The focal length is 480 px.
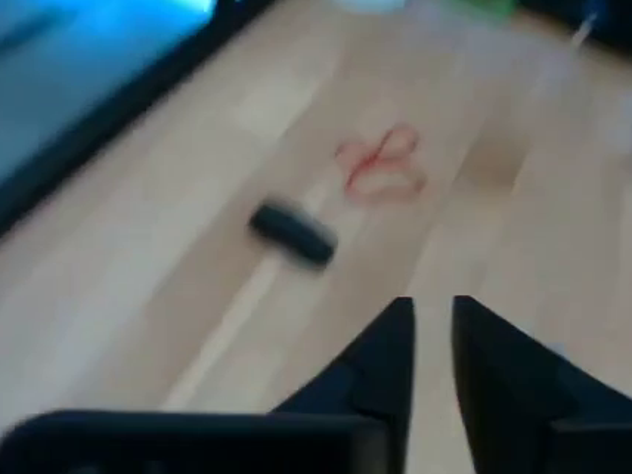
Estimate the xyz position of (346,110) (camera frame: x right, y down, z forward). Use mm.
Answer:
(27, -110, 416)

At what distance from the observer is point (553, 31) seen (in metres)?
0.524

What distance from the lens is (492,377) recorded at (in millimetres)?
72

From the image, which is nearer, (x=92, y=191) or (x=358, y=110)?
(x=92, y=191)

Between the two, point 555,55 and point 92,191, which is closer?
point 92,191

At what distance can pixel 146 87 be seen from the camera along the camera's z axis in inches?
15.50

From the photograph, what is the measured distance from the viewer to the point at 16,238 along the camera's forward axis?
0.319 m

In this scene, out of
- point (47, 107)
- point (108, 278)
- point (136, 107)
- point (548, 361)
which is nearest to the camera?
point (548, 361)

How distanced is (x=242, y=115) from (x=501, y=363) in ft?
1.182

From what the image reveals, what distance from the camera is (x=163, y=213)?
1.110 ft

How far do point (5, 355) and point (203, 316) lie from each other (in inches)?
4.03

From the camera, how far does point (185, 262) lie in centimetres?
31.8

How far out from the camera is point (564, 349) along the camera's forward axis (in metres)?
0.299

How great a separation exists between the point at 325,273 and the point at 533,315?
0.477 feet

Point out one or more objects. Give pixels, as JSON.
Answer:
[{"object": "red band", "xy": [381, 164]}]

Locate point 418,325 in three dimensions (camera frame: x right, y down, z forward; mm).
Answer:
(67, 57, 303)

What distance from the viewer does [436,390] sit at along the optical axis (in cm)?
28.0

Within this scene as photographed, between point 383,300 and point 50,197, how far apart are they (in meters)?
0.231
